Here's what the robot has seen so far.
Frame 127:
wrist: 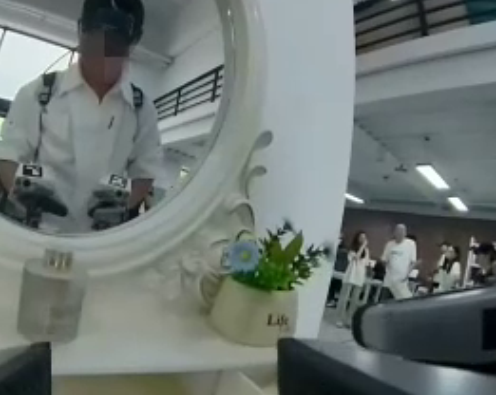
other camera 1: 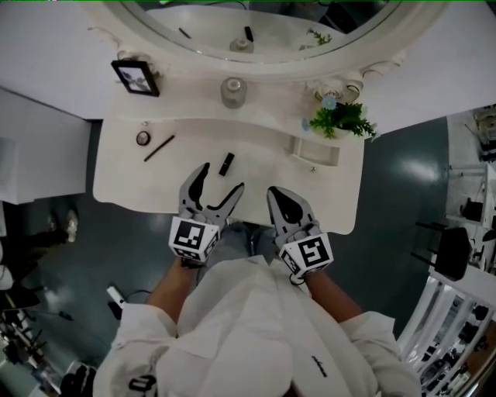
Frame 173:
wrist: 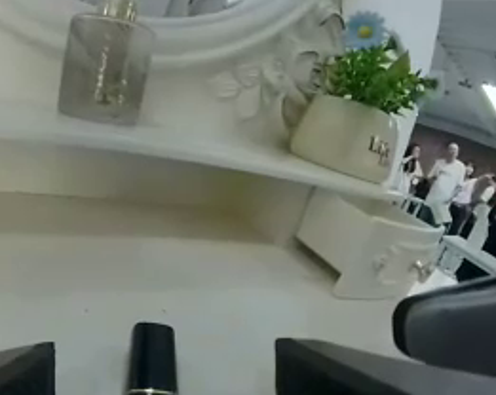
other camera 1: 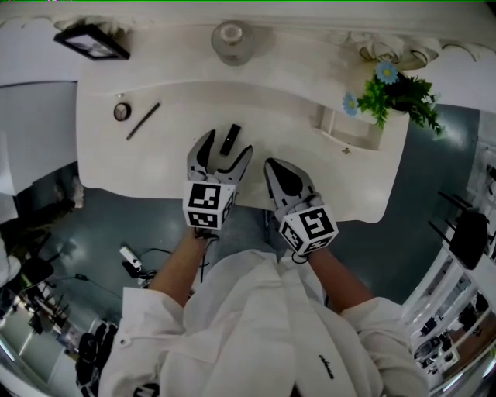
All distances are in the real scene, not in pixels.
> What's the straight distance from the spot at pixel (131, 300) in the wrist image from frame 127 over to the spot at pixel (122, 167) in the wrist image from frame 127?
about 18.6 cm
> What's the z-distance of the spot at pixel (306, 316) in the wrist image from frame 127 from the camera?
about 69.3 cm
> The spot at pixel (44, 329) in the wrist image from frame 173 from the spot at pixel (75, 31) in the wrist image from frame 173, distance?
about 19.1 cm
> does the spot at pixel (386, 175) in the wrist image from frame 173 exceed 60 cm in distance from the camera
no
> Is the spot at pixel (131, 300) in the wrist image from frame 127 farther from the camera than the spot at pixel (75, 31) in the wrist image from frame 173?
yes
